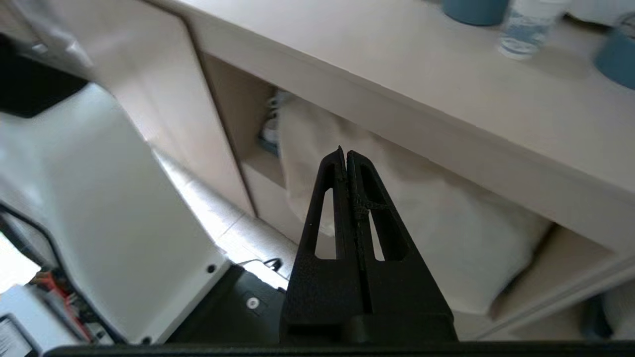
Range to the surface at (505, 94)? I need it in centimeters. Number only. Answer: 42.5
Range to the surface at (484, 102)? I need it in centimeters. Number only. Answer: 41.8
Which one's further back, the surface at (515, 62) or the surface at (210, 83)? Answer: surface at (210, 83)
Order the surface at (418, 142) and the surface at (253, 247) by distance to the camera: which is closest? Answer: surface at (418, 142)
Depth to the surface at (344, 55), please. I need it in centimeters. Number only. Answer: 48.5
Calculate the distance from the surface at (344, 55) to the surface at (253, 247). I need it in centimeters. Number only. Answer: 95.1
